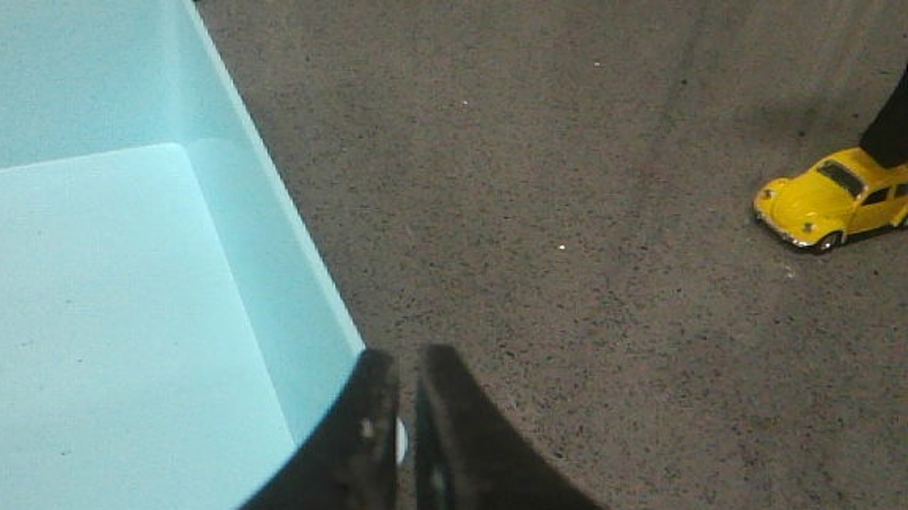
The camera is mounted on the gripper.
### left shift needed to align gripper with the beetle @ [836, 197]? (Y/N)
N

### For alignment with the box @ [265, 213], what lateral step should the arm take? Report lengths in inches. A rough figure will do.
left: 2 inches

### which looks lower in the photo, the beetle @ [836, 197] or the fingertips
the fingertips

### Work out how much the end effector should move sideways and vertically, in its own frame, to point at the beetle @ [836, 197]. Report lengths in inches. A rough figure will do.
right: 10 inches and down: 3 inches

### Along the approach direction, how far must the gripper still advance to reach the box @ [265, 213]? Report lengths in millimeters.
approximately 185 millimeters

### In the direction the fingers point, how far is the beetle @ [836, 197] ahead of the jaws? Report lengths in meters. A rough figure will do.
approximately 0.32 meters

